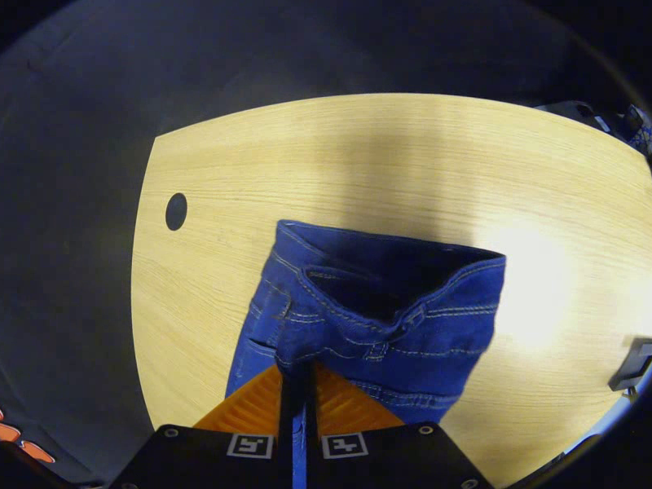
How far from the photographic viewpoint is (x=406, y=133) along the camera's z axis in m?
0.187

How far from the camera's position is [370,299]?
0.582 feet

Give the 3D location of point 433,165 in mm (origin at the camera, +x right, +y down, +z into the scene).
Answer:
(83, -67, 177)

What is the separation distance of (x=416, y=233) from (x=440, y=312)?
2.59 inches

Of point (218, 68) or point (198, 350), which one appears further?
point (218, 68)

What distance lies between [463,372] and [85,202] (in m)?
0.474

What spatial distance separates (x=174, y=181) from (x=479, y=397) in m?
0.450

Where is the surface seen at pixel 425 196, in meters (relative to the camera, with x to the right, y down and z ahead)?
(0.074, -0.040, 0.180)

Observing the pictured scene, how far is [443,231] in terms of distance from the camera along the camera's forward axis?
17.3 cm

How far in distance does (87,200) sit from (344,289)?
36.7 cm

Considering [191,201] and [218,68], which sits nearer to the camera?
[191,201]

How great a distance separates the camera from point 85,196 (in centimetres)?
24.3

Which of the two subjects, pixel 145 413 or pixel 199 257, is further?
pixel 145 413

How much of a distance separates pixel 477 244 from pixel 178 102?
19.84 inches

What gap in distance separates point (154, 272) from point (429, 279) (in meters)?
0.366

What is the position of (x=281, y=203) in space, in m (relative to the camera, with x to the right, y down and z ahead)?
(-0.040, -0.043, 0.234)

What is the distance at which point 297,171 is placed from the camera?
9.00 inches

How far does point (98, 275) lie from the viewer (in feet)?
0.922

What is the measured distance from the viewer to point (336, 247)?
0.197 metres

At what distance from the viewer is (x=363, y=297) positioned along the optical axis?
18.0 cm

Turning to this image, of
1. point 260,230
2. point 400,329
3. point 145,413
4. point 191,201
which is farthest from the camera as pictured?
point 145,413

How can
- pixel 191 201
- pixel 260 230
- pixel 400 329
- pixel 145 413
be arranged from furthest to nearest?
1. pixel 145 413
2. pixel 191 201
3. pixel 260 230
4. pixel 400 329

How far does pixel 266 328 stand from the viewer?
215mm
